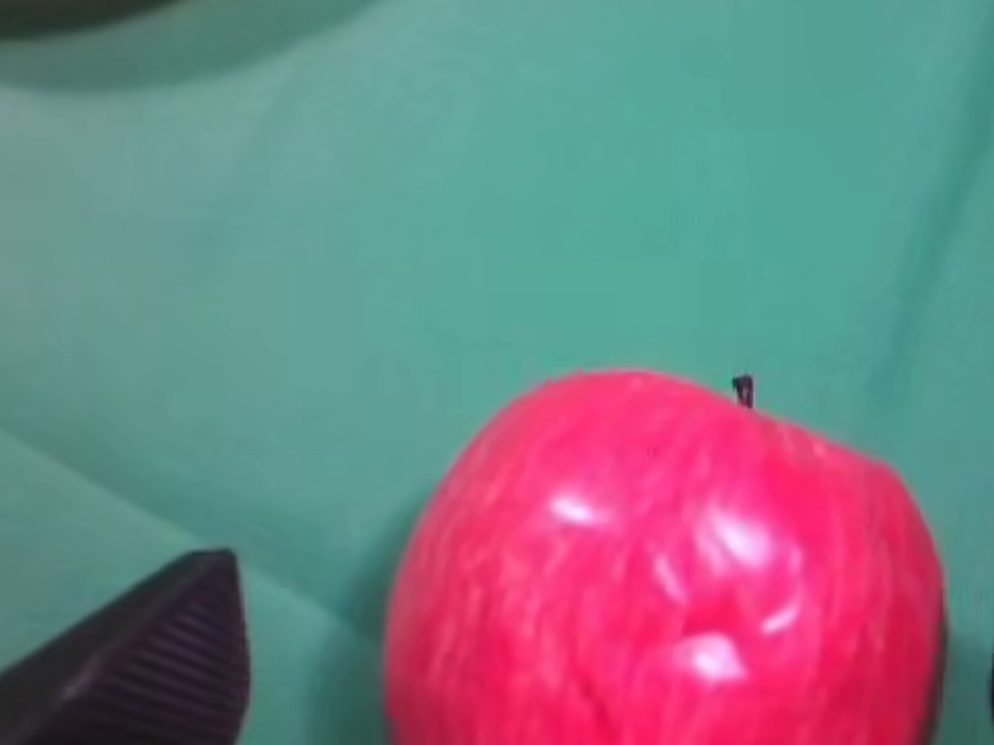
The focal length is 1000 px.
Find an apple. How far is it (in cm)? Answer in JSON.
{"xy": [664, 635], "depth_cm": 10.7}
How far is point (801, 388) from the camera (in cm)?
18.8
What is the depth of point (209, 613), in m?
0.109
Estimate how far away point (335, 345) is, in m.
0.196
